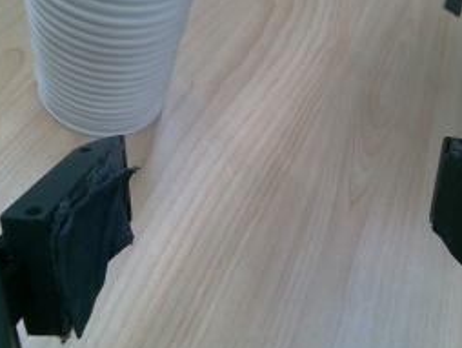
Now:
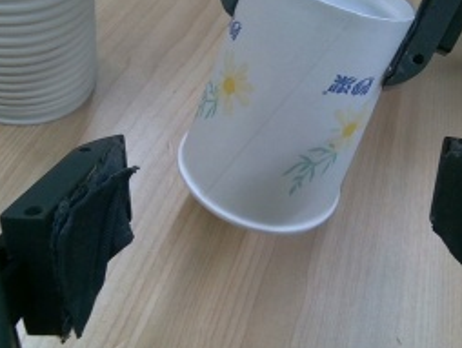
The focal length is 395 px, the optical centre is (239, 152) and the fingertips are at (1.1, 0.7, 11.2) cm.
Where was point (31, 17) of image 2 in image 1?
[124, 33]
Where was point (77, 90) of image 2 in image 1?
[149, 107]
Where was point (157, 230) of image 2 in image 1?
[216, 243]
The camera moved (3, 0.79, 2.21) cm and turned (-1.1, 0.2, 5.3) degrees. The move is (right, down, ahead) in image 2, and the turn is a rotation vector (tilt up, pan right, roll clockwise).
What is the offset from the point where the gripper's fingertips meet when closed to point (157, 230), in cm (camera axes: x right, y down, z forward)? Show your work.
Same point in image 1: (216, 243)
Lens distortion: small
Corrected for the turn = (216, 243) rotated by (1.1, -0.2, -5.3) degrees = (223, 237)
Disparity in x = 223 − 157 = 66 px
Pixels from centre = 223 − 239 = -16 px
Depth = (focal length × move right − pixels from centre × move ahead) / disparity = (395 × 3 − (-16) × 2.21) / 66 = (1185 − (-35.36)) / 66 = 1220.36 / 66 = 18.5 cm
Right of the camera = (x − centre x) × depth / focal length = (157 − 239) × 18.5 / 395 = -3.8 cm
Down from the camera = (y − centre y) × depth / focal length = (230 − 152) × 18.5 / 395 = 3.7 cm
Offset = (right, down, depth) − fingertips = (-3.8, 3.7, 18.5) − (1.1, 0.7, 11.2) = (-4.9, 3.0, 7.3) cm
Would closing now pinch that exact spot? no
